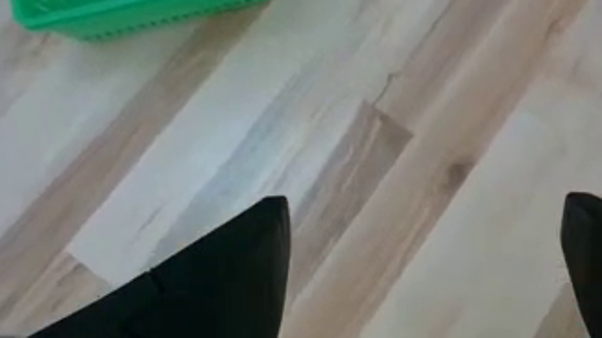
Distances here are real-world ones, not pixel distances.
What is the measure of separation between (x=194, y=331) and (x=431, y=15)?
0.371 metres

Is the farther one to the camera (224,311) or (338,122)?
(338,122)

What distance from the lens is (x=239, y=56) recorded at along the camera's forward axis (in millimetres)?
404

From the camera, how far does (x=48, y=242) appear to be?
39.1cm

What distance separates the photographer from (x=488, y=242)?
1.236 feet

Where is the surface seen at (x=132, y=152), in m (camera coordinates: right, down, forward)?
(-0.106, -0.012, 0.398)

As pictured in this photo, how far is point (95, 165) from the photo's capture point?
15.64 inches

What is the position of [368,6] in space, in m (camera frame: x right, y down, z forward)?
(0.047, -0.113, 0.405)

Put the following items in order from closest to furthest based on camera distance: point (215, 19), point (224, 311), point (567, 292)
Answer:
point (224, 311), point (567, 292), point (215, 19)

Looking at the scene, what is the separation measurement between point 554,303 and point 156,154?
27.1 cm

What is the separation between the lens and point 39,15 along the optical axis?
36.2 centimetres

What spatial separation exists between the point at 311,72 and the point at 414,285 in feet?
0.503

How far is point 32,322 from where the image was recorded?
384mm

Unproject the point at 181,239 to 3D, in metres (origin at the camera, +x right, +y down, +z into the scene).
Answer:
(-0.072, 0.043, 0.387)

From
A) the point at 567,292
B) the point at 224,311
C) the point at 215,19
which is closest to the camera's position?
the point at 224,311

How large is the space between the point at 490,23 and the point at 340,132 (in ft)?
0.429

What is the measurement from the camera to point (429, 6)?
0.403 meters

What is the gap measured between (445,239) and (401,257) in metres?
0.031

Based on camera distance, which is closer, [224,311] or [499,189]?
[224,311]

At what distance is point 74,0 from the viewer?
1.325 ft

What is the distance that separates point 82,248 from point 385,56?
0.746 feet

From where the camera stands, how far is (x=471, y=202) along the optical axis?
1.251 ft
